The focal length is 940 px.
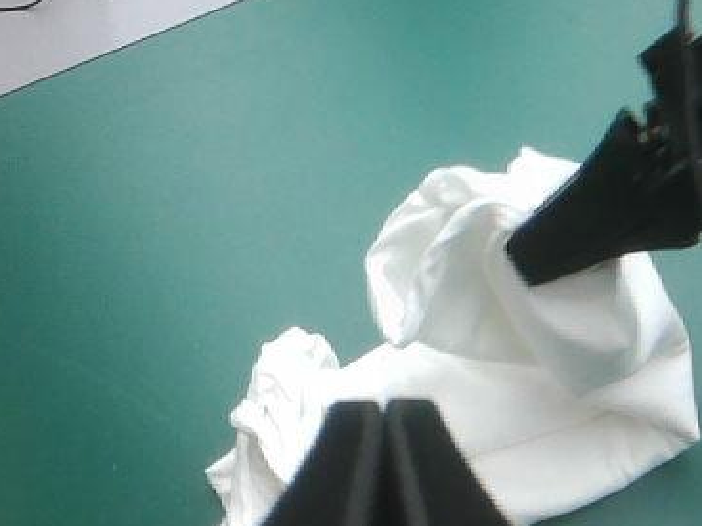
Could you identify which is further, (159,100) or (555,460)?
(159,100)

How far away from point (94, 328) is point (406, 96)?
0.251 m

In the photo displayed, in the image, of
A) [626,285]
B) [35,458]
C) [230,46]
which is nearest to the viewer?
[626,285]

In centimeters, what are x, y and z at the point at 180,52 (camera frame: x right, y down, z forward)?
(-12.2, -15.2, 67.8)

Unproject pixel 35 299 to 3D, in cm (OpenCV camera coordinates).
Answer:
(-19.1, 2.2, 58.6)

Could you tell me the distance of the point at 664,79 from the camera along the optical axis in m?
0.326

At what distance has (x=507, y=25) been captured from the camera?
65.8 centimetres

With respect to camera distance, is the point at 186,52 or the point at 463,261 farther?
the point at 186,52

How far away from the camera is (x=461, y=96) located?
0.631 metres

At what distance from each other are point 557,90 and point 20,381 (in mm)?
382

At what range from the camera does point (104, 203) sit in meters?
0.617

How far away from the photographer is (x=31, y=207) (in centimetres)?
62.1

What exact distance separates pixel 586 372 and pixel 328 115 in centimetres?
27.8

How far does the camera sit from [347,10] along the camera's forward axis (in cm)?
68.1

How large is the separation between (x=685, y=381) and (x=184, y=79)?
39.0cm

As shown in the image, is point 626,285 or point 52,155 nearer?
point 626,285

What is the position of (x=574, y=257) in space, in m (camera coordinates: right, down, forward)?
(0.090, -0.002, 0.378)

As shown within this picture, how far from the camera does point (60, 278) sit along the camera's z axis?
0.591 m

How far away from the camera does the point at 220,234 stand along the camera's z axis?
59.6cm

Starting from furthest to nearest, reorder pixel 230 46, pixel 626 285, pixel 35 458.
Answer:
pixel 230 46 > pixel 35 458 > pixel 626 285

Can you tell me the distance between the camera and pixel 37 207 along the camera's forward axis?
24.44 inches

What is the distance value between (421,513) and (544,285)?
32.6cm

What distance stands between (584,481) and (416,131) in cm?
25.0
